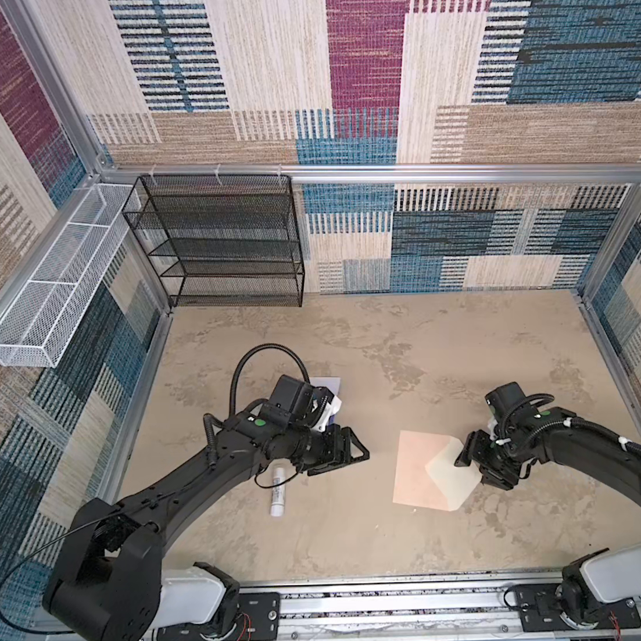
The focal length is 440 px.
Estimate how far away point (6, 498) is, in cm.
71.1
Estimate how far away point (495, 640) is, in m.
0.73
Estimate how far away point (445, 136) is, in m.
0.92
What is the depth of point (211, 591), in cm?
62.3
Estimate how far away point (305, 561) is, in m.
0.81
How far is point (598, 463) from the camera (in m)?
0.56
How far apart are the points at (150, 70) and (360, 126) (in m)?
0.40
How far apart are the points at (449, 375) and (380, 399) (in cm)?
17.5
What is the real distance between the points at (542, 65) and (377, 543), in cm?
94.0
